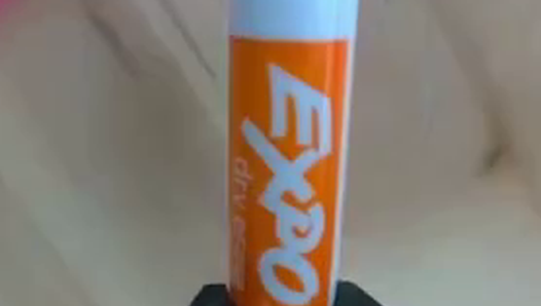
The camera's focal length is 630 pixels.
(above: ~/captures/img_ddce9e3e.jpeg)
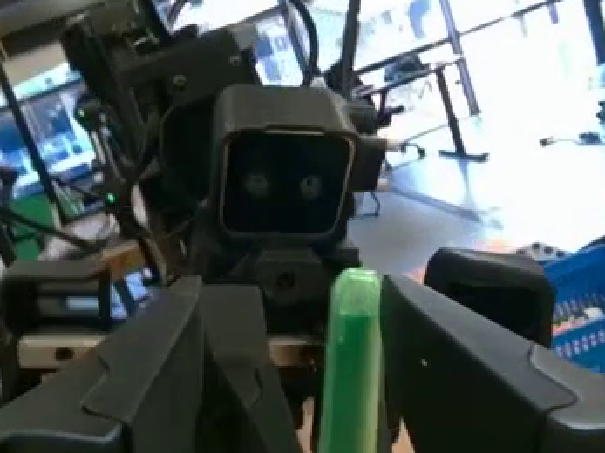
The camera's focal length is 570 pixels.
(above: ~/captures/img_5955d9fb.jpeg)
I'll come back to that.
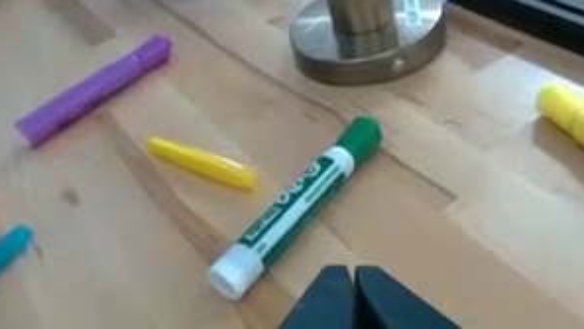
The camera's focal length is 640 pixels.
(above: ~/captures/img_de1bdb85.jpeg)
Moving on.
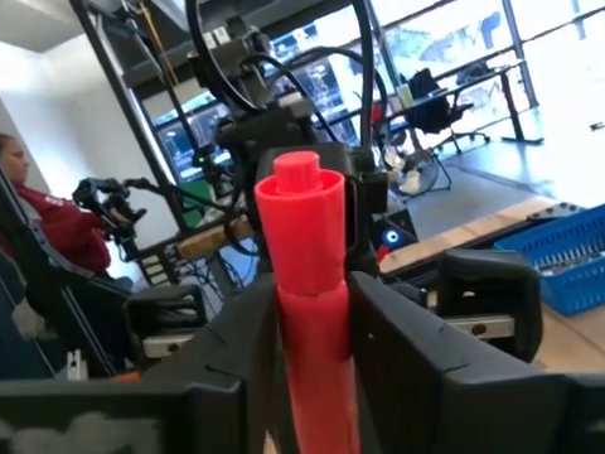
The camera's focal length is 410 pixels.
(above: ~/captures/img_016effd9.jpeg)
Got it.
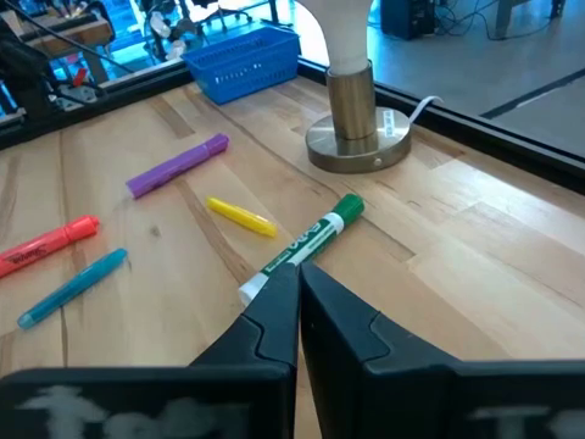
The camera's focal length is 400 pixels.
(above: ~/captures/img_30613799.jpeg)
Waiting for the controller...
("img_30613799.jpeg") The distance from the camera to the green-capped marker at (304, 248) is 27 cm.
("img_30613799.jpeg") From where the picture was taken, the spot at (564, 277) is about 24 cm away.
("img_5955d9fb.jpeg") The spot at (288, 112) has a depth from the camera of 19 cm.
